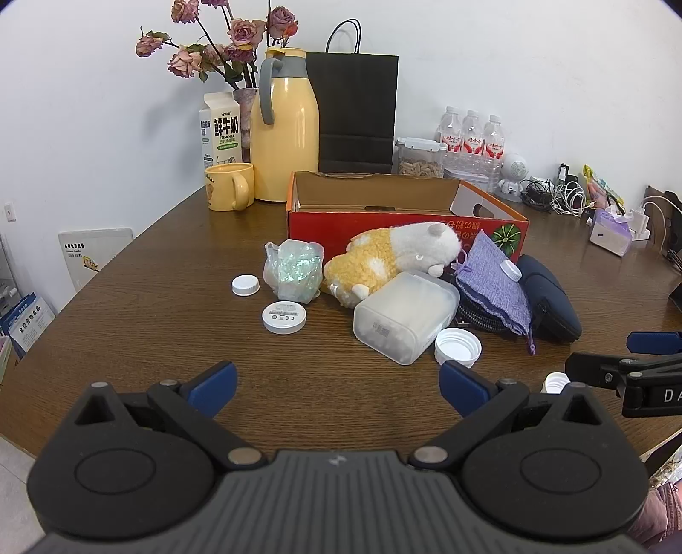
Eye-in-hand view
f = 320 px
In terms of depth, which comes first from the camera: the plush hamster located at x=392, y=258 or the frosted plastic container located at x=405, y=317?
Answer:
The frosted plastic container.
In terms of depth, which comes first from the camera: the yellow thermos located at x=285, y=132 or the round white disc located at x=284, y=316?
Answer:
The round white disc.
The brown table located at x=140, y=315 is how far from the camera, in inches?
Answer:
Roughly 11.3 in.
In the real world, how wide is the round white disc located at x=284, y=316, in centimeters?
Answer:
Roughly 4.0 cm.
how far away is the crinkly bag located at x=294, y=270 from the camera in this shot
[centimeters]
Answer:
Roughly 28.8 cm.
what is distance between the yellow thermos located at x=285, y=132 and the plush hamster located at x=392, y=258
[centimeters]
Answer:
Roughly 37.3 cm.
